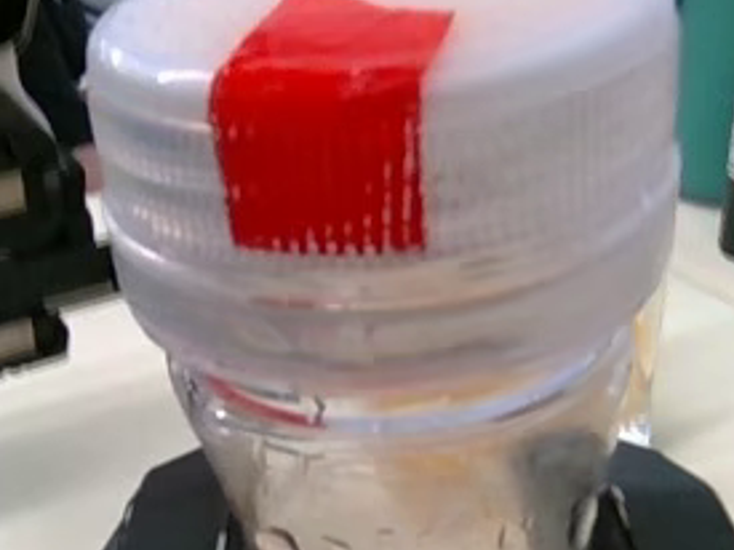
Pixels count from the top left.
Question: Is the spot at column 492, row 385 less than 12 cm from the camera? Return a boolean.
Answer: True

Question: From where this photo was taken, how far away is the cap at column 383, row 121? In cm, please. A rough figure will do. Leave out the unit.
Answer: 6

Question: Estimate the camera's range to the spot at column 262, row 460. In cm, please. A rough figure will do. Leave out the unit.
Answer: 7

Question: Range to the spot at column 644, row 25? In cm, please. A rough figure will do. Leave out the unit.
Answer: 7

Question: The spot at column 644, row 25 to the spot at column 228, row 305, how far? In cm, please. A rough figure will do. Leave out the unit.
Answer: 3

Question: the depth at the spot at column 601, row 500? In cm, please. A rough figure will do. Leave out the unit.
Answer: 8

Question: Checking: how far is the spot at column 463, row 369 from my camera right now? In cm, please. A rough figure will do. Leave out the unit.
Answer: 6

